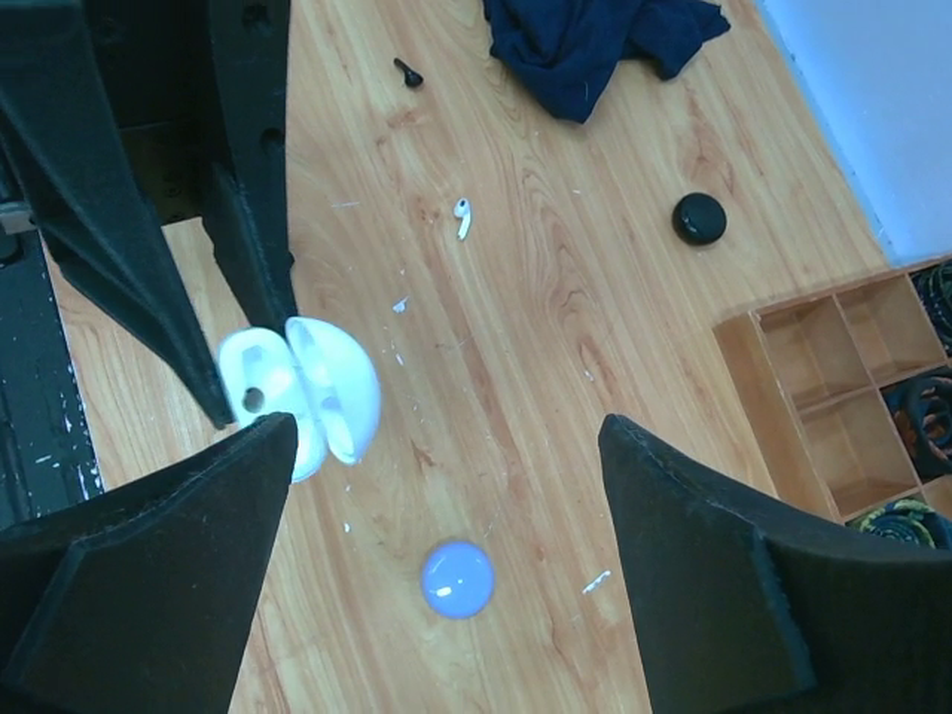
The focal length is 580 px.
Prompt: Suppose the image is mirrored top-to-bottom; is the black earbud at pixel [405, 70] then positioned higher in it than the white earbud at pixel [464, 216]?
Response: No.

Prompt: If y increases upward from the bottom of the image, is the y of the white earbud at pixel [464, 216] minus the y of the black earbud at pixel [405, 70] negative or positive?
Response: Negative.

